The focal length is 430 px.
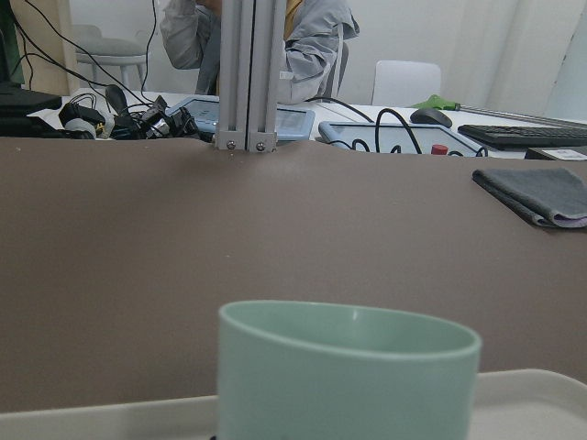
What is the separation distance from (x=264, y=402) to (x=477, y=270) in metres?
0.253

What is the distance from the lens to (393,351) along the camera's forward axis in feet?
0.613

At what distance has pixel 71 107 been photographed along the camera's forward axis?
1.979 feet

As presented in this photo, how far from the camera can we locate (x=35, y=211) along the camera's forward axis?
0.327 meters

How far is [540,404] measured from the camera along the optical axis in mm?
211

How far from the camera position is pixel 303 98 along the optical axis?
3.760 feet

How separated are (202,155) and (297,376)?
38.2cm

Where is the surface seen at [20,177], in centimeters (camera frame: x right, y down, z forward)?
(-24.1, -4.0, 37.5)

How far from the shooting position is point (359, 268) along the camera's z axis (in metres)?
0.306

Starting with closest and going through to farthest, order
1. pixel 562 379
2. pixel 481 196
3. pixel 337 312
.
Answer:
pixel 337 312
pixel 562 379
pixel 481 196

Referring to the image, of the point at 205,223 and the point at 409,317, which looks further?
the point at 205,223

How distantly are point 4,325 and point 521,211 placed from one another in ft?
1.389

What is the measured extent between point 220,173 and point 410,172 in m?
0.215

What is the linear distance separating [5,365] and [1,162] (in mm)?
268

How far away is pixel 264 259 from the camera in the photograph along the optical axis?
30.2 centimetres

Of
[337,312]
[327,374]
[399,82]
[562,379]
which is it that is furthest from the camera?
[399,82]

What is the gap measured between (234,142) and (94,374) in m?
0.314

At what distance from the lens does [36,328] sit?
224 millimetres

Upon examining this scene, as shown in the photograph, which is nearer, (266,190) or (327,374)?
(327,374)

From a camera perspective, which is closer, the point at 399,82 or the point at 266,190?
the point at 266,190

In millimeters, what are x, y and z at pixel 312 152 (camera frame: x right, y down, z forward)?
(22, -82, 499)

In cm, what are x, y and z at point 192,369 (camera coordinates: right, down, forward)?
(-5.0, 7.3, 21.1)

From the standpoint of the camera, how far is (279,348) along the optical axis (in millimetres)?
112
